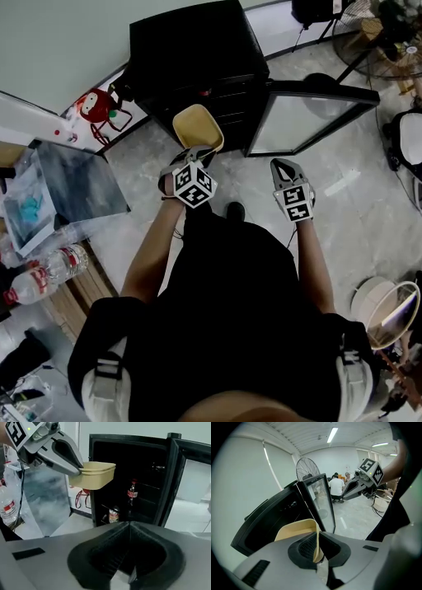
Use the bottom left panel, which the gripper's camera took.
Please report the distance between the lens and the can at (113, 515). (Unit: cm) 59.3 cm
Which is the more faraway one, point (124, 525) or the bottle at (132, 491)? The bottle at (132, 491)
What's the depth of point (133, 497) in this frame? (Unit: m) 0.540 m
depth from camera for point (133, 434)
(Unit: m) 0.806 m
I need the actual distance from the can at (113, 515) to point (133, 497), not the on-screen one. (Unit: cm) 16.2 cm
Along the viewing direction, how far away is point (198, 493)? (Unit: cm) 17.9 cm
